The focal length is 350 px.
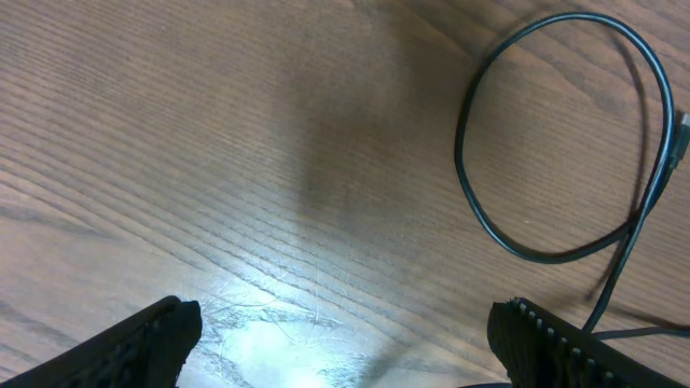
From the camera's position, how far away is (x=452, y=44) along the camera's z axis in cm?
21.4

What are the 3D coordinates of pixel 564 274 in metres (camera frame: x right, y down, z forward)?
(0.135, 0.050, 0.216)

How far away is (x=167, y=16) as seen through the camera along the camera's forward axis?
209 millimetres

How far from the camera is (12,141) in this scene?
20.6 cm

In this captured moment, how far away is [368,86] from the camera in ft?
0.697

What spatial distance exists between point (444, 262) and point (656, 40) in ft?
0.634

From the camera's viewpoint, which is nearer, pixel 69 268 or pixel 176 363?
pixel 176 363

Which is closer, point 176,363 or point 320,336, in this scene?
point 176,363

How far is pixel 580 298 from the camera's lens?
21.6 cm

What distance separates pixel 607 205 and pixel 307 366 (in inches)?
8.30

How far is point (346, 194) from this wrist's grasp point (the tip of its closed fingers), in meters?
0.121

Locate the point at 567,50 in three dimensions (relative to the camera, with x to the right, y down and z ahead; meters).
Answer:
(0.137, -0.090, 0.216)

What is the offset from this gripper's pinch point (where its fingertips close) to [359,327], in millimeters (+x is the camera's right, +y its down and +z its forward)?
(8, 47, 117)

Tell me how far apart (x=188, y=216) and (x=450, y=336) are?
175mm

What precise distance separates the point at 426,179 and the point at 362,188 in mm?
39

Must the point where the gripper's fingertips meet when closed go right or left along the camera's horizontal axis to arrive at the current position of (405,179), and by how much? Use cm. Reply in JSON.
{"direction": "right", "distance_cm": 3.6}

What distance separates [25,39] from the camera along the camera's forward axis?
20.6cm

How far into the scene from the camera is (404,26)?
0.213 m

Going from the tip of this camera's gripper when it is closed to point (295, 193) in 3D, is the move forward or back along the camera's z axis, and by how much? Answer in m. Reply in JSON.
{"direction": "forward", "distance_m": 0.116}

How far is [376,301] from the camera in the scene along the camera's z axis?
8.37 inches

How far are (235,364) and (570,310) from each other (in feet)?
0.686

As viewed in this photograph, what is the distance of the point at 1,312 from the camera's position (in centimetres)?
20.6

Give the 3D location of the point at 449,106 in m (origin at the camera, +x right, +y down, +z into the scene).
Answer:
(0.062, -0.054, 0.214)

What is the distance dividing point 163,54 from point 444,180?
18.6 centimetres
